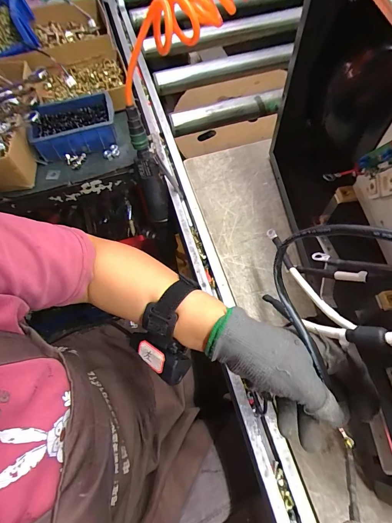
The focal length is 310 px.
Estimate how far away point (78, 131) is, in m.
0.508
